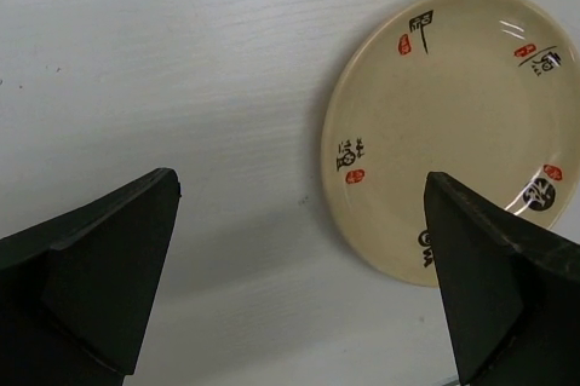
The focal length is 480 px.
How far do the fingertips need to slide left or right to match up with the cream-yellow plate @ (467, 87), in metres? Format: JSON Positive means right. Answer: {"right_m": 0.083}
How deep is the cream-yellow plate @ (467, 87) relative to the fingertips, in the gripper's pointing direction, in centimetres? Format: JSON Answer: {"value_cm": 9.0}
